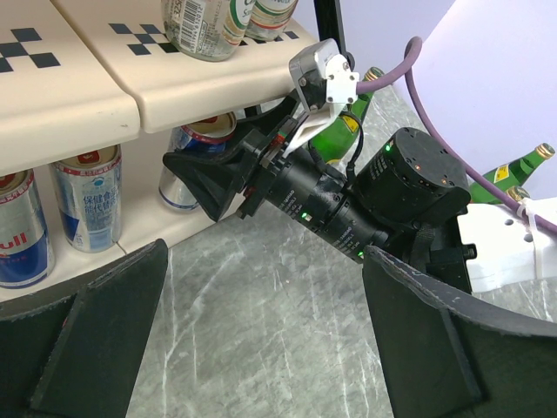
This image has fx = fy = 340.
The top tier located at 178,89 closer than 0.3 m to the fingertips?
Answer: Yes
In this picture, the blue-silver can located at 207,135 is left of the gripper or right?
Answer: Left
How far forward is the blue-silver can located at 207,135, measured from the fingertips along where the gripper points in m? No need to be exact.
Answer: 0.15 m
